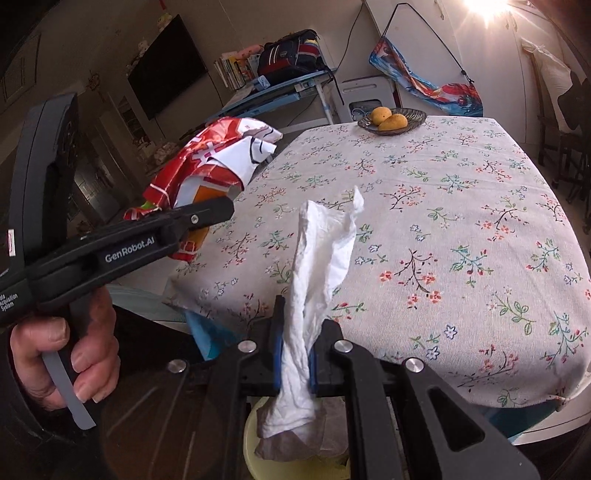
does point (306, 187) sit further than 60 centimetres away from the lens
no
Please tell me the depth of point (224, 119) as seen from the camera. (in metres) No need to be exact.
0.14 metres
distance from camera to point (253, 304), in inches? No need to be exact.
8 inches
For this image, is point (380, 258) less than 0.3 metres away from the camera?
yes
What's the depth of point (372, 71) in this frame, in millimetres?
1023 millimetres
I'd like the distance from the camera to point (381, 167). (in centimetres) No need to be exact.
29 centimetres
